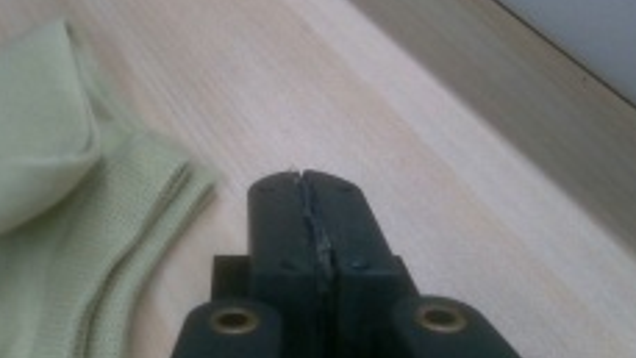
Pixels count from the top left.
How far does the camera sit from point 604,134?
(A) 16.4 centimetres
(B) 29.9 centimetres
(A) 16.4 centimetres
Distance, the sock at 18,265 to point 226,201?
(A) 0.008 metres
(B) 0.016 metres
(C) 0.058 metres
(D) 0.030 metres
(C) 0.058 metres
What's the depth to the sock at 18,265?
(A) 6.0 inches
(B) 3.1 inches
(A) 6.0 inches
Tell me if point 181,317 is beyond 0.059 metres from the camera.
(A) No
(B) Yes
(B) Yes
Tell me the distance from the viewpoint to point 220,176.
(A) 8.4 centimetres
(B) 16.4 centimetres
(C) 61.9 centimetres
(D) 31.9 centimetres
(B) 16.4 centimetres
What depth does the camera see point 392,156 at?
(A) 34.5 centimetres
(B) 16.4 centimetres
(B) 16.4 centimetres
